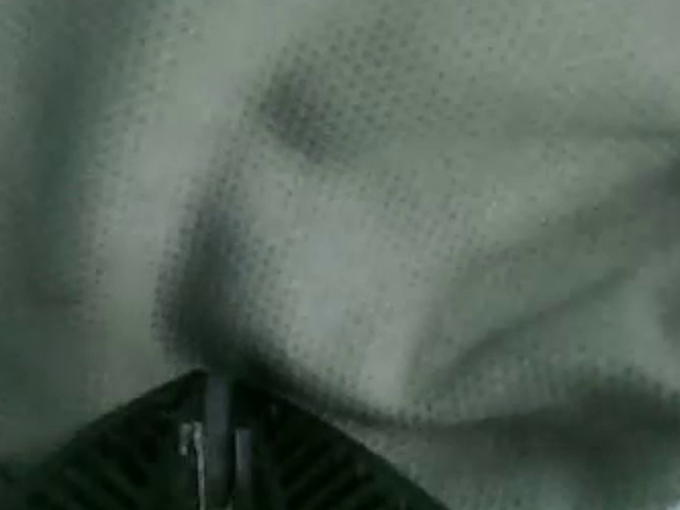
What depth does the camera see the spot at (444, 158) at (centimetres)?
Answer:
11.8 cm
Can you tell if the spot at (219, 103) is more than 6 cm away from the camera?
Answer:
yes
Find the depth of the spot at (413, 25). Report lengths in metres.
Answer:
0.110 m
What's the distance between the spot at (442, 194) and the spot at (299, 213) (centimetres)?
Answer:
1.9 cm
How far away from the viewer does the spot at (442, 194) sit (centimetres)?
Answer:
12.0 cm
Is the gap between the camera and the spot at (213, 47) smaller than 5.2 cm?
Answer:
no
